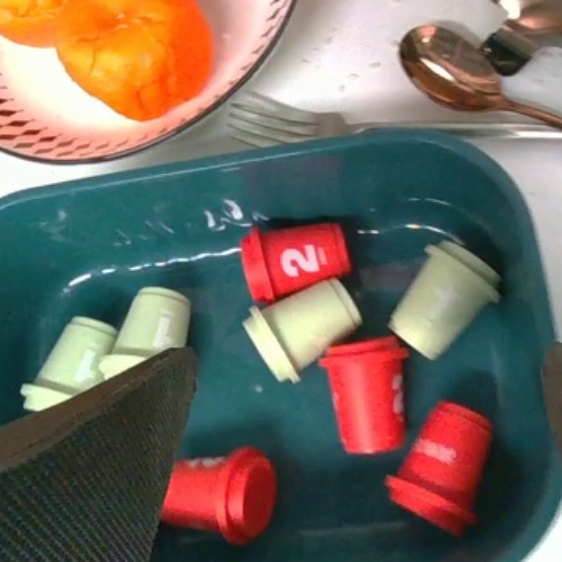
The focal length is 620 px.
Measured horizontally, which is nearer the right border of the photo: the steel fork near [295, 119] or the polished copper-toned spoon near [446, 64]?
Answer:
the polished copper-toned spoon
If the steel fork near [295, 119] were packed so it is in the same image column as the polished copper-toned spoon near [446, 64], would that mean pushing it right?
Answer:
yes
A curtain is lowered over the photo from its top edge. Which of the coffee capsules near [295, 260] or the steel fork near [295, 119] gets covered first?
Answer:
the steel fork
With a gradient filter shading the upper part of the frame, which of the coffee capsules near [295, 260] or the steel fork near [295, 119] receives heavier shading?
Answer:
the steel fork
